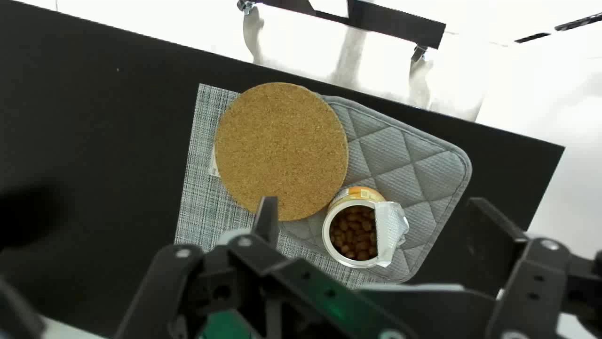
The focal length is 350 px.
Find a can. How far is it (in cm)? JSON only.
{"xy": [358, 196], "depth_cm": 40.6}
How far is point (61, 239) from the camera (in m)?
0.572
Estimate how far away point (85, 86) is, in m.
0.499
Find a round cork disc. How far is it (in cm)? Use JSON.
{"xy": [281, 139], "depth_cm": 44.0}
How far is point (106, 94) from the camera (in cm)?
49.7
